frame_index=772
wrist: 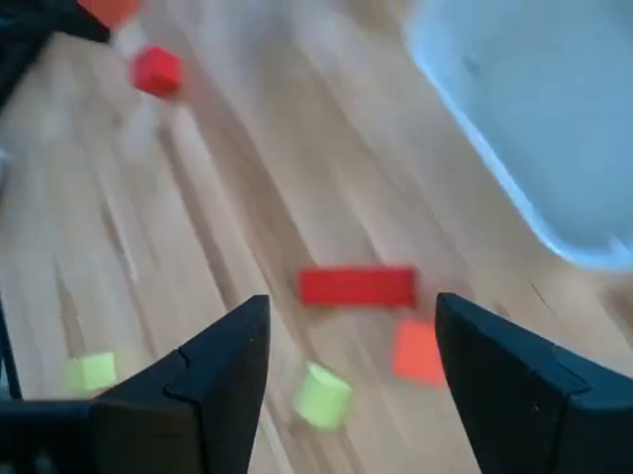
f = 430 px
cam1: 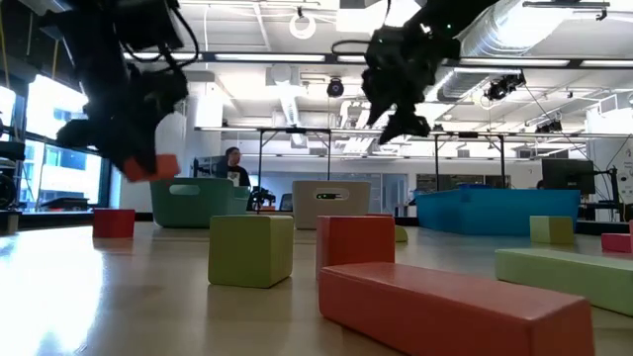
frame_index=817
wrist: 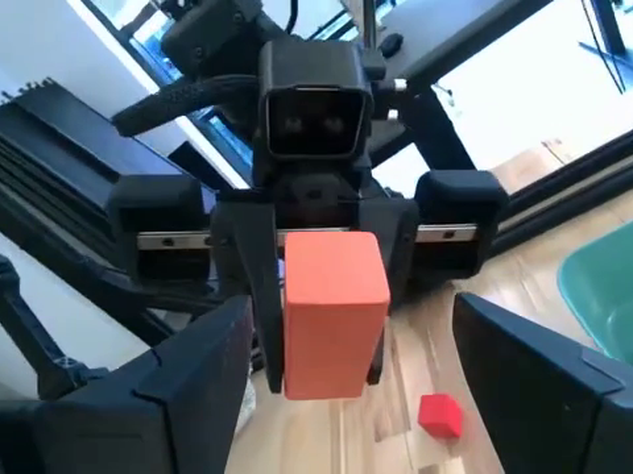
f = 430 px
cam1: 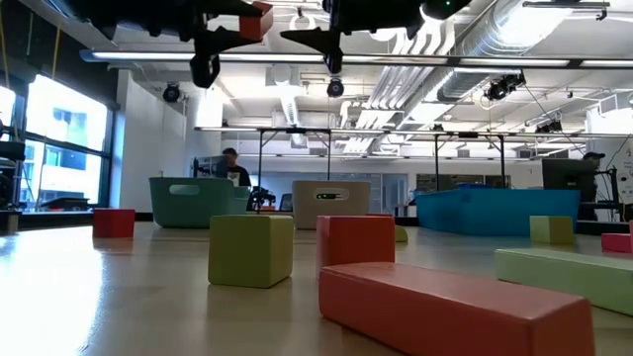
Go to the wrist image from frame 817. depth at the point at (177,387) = 6 cm
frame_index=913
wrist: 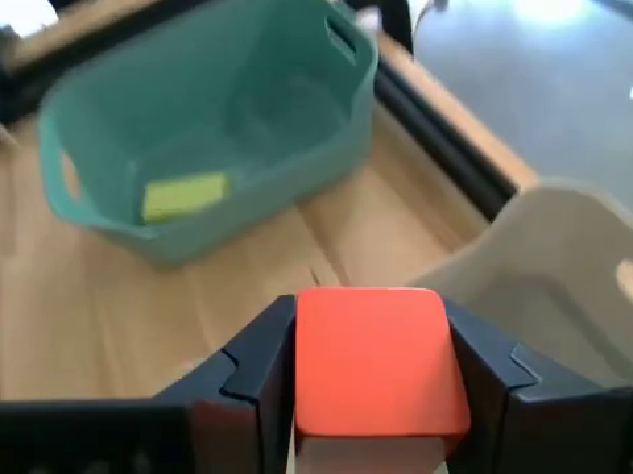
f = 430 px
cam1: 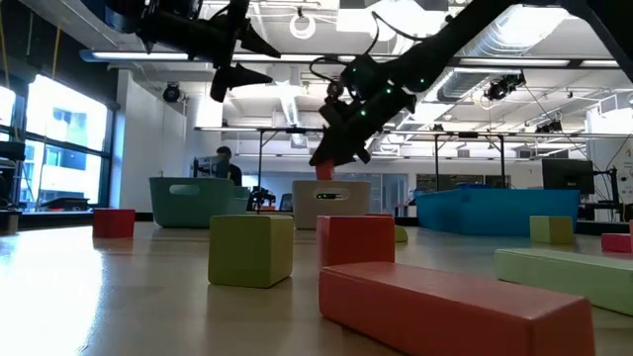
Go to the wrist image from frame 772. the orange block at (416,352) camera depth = 23 cm
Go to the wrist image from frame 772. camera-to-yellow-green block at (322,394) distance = 27 cm
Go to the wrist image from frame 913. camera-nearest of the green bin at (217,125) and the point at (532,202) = the point at (532,202)
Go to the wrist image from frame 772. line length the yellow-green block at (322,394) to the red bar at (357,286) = 7 cm
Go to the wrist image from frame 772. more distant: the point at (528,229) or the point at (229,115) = the point at (229,115)
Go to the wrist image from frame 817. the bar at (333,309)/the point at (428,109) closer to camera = the bar at (333,309)
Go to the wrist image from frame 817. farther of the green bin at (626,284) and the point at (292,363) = the green bin at (626,284)
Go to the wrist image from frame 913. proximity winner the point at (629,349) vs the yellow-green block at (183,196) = the point at (629,349)
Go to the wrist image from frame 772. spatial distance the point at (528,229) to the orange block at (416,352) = 9 cm
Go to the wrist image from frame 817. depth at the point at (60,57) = 275 cm
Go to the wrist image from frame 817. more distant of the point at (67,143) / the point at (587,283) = the point at (67,143)
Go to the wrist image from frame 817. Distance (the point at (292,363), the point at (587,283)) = 34 cm
